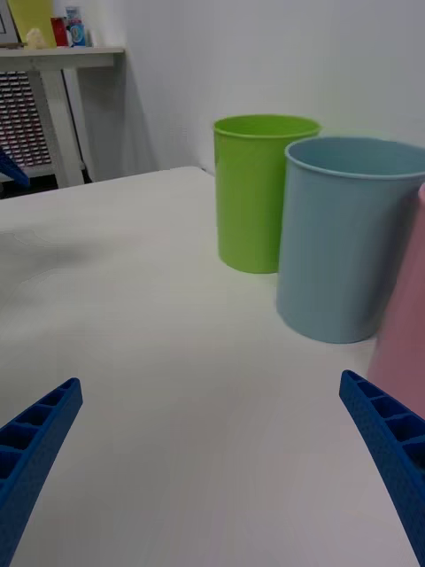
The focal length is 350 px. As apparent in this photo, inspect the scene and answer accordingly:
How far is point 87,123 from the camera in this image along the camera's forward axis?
7.709ft

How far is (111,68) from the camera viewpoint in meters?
1.561

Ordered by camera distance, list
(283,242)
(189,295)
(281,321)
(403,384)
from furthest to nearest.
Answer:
(189,295) → (281,321) → (283,242) → (403,384)

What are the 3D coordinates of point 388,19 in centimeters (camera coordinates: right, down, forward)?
(24.0, -35.6, 46.1)

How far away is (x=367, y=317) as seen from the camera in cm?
42.9

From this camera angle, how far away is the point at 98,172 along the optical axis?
8.019ft

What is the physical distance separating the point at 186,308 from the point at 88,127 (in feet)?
7.367

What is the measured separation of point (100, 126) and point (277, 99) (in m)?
1.670

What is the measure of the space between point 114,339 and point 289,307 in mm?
241

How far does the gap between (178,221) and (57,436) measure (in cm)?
68.2

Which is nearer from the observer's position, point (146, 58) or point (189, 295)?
point (189, 295)

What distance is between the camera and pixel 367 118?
530mm

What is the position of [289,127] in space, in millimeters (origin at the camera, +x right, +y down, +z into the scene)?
(132, -258, 561)

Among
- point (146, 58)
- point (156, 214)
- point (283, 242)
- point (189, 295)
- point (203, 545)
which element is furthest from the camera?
point (146, 58)

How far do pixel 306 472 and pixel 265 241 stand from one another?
335 mm

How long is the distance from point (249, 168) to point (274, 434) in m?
0.341

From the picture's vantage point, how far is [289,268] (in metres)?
0.439

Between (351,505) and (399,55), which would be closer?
(351,505)

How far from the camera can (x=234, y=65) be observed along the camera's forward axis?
77.3cm

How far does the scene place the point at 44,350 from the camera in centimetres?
45.9

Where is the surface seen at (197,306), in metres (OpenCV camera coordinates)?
(-0.016, 0.030, 0.527)

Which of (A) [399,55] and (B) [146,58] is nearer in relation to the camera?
(A) [399,55]

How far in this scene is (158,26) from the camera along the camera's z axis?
1.031 m
